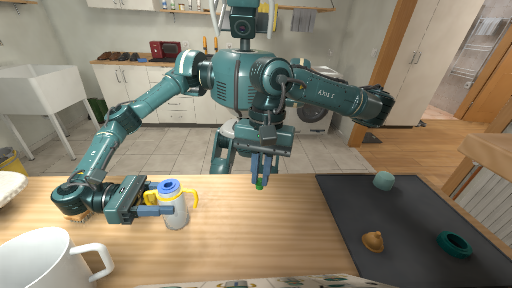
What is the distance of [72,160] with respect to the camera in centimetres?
206.3

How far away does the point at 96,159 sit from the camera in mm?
495

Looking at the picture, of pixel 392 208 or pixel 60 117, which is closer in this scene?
pixel 392 208

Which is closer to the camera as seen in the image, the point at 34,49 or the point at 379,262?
the point at 379,262

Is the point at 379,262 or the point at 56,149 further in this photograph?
the point at 56,149

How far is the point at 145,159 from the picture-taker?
2138 mm

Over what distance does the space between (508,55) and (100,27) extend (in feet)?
19.06

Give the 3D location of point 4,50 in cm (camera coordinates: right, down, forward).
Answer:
(-249.3, -92.7, 191.7)

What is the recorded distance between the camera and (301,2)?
2.46 m

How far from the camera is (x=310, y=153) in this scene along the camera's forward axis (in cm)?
238.9

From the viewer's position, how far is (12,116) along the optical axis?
1.99 metres

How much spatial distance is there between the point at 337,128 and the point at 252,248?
275.7 cm

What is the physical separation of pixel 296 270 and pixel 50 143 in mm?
3187

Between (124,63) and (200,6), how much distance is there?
3.773 feet

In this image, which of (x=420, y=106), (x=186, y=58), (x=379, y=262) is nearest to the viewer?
(x=379, y=262)

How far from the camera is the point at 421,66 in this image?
2.56 m

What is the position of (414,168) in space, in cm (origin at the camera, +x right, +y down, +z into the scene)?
(182.6, 28.2, 222.7)

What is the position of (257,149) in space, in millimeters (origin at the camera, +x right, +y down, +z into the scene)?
(3, 10, 366)

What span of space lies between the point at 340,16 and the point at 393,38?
3.210 feet

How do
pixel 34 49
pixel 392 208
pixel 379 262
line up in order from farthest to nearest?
pixel 34 49, pixel 392 208, pixel 379 262

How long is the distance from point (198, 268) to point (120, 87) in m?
2.68

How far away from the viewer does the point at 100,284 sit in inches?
15.09

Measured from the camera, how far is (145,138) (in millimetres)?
2508
